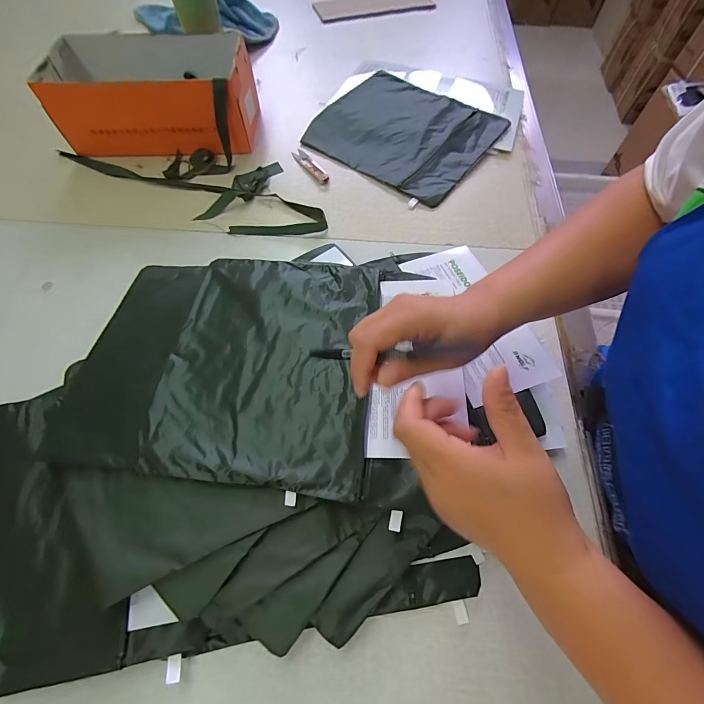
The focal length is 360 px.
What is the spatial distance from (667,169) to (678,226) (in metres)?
0.120

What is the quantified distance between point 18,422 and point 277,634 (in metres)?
0.361

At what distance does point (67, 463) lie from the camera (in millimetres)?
362

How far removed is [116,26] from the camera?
0.820 m

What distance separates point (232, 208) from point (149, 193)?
0.151 m

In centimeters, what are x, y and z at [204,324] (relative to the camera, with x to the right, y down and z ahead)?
(-17.3, -3.2, 42.4)

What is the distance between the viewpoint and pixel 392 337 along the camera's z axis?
0.252 metres

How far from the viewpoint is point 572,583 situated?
7.64 inches

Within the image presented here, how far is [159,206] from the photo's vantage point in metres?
0.593

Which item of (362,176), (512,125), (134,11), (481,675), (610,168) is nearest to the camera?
(481,675)

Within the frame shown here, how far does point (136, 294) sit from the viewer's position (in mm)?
479

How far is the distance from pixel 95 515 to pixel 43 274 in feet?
1.171

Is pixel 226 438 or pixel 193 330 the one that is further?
pixel 193 330

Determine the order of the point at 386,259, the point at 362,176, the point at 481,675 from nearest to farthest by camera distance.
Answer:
the point at 481,675, the point at 386,259, the point at 362,176

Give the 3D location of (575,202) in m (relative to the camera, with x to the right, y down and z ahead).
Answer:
(0.814, -0.545, 1.312)

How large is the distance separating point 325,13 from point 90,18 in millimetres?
565

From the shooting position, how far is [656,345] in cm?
19.0

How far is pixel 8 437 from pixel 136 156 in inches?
18.71

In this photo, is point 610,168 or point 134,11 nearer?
point 134,11

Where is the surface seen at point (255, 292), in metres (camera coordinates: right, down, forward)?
(-0.117, -0.072, 0.435)

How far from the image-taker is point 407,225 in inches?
21.51

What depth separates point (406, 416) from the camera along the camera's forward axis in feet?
0.734

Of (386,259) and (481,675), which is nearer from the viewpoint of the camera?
(481,675)
